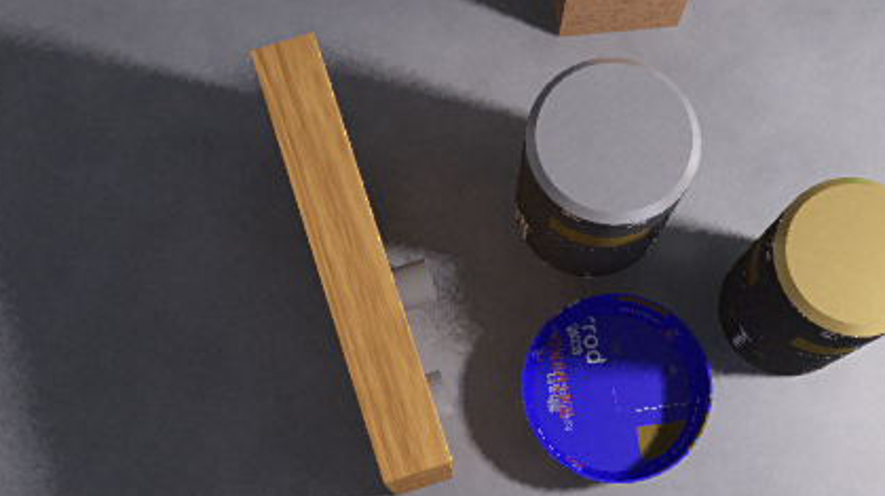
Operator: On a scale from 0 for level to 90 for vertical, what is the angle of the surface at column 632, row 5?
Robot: 90°
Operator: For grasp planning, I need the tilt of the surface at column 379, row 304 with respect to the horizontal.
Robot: 0°
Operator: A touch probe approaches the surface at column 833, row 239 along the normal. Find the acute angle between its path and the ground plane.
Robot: 90°
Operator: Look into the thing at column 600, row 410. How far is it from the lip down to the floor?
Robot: 0.8 in
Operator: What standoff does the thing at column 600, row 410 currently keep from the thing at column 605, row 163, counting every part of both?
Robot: 0.5 in
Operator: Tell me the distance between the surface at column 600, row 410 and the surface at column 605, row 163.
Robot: 5.5 in
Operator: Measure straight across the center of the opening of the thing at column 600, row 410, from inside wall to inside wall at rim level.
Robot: 3.4 in
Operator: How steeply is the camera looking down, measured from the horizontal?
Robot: 76°
